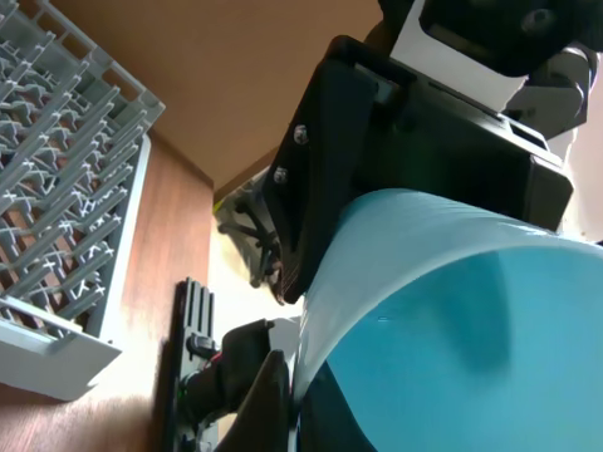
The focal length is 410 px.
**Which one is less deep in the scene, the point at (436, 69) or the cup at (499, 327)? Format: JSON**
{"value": "cup at (499, 327)"}

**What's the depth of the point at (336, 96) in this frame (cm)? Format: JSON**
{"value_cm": 13.3}

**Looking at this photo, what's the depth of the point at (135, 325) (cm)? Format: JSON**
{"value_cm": 53.5}

